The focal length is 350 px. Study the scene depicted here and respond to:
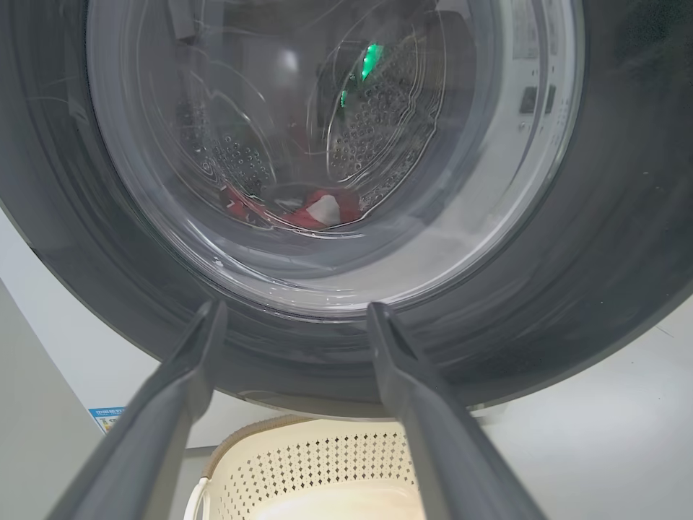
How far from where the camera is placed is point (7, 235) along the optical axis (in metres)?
0.249

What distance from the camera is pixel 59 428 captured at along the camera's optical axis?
0.405m

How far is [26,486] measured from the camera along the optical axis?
13.46 inches

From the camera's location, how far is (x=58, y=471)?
1.200 ft

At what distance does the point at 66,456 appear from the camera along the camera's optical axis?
15.05 inches

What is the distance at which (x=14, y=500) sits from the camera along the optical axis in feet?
1.074

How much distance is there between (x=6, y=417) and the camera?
392mm

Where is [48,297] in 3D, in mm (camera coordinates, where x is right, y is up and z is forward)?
(-281, -35, 294)

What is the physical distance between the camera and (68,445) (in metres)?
0.393
